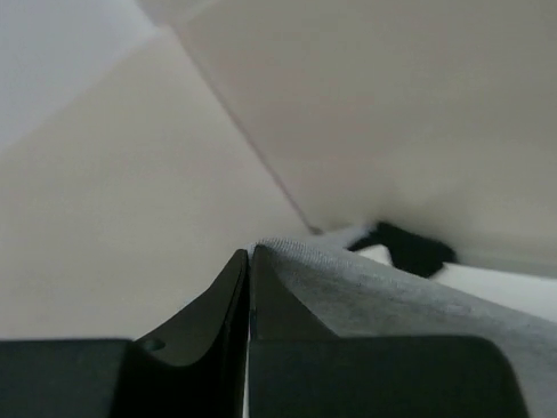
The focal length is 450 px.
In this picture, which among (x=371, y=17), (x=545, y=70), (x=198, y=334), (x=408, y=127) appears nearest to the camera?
(x=198, y=334)

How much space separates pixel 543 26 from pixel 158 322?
751mm

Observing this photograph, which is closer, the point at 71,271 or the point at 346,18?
the point at 346,18

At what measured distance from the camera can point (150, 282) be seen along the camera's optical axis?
0.836m

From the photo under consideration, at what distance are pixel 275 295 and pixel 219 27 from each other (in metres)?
0.706

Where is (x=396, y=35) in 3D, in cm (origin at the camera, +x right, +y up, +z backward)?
(14.0, 20.6, -53.1)

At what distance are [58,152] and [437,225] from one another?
2.097ft

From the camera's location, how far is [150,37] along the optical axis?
2.640 feet

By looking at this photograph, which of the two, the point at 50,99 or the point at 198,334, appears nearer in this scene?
the point at 198,334

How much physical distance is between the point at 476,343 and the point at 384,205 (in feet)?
2.622

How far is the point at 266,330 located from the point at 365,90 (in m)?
0.594

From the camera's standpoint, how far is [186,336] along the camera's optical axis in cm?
7.9

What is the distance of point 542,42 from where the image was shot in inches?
17.17

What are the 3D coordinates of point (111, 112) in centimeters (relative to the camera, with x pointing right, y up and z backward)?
(-29.2, 16.8, -77.1)

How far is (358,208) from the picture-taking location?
2.869 ft

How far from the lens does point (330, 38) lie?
0.597 meters

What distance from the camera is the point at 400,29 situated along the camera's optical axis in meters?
0.521

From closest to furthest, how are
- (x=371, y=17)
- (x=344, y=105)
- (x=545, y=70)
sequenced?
1. (x=545, y=70)
2. (x=371, y=17)
3. (x=344, y=105)

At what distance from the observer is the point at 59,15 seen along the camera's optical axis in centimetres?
70.5

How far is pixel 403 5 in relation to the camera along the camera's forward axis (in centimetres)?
49.5

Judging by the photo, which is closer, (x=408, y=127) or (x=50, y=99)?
(x=408, y=127)

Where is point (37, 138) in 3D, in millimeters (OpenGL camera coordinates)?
(-384, 112, -698)

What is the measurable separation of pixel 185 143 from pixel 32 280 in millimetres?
360
